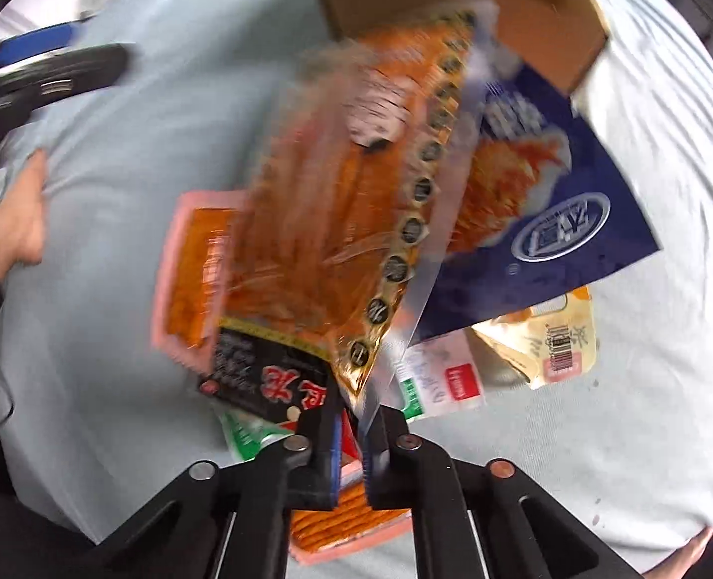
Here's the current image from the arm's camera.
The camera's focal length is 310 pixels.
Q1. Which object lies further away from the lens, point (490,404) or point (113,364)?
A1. Point (113,364)

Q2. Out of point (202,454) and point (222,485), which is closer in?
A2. Point (222,485)

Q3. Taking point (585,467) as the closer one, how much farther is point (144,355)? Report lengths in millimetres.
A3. 47 millimeters

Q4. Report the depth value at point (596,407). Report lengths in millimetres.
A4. 146 millimeters

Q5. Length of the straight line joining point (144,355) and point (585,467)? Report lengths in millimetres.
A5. 319 millimeters

